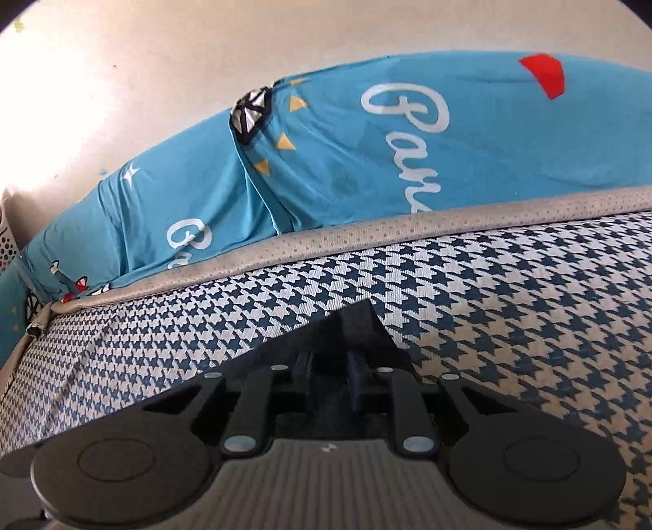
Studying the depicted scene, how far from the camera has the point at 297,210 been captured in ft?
1.034

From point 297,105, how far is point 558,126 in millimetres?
282

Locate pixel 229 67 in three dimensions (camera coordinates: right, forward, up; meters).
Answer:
(-0.133, 0.322, 0.291)

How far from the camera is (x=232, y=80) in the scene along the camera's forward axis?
33.3 centimetres

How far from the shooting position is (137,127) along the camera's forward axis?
1.235 ft

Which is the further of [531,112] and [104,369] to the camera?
[104,369]

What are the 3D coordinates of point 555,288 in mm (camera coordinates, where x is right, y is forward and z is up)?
(174, 185, -5)

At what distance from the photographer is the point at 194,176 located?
1.075ft

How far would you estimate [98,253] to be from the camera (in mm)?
412

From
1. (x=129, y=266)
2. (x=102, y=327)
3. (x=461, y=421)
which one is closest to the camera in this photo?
(x=461, y=421)

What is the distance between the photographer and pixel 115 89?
33.2 cm

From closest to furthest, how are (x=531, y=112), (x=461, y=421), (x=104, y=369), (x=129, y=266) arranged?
(x=461, y=421)
(x=531, y=112)
(x=104, y=369)
(x=129, y=266)

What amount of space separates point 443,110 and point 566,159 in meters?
0.149

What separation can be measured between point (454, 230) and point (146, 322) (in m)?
0.362

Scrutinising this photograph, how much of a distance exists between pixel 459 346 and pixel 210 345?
0.210 m

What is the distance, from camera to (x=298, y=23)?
0.280 meters

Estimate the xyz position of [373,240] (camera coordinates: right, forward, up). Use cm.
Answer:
(4.4, 28.8, 4.0)

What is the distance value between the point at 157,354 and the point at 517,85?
1.529ft

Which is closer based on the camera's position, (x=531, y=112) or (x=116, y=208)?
(x=531, y=112)

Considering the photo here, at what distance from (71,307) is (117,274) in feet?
0.521

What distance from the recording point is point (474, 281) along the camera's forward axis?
219 millimetres

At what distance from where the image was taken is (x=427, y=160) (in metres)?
0.272

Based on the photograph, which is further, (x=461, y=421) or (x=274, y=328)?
(x=274, y=328)
